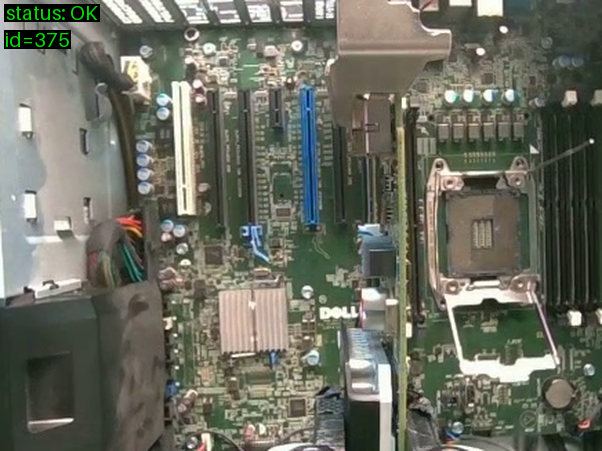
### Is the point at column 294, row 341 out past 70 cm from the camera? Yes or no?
no

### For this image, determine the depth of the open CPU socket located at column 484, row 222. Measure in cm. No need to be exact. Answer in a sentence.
The camera is 36 cm from the open CPU socket located at column 484, row 222.

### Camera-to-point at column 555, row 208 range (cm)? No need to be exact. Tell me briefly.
Roughly 36 cm from the viewpoint.

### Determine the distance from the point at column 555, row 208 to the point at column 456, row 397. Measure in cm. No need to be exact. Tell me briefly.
~15 cm

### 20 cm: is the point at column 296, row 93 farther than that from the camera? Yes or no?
yes

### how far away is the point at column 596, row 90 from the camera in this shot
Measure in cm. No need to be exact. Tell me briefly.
It's 36 cm away.

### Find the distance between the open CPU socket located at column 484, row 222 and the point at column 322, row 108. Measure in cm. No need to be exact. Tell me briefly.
Around 13 cm, point to point.

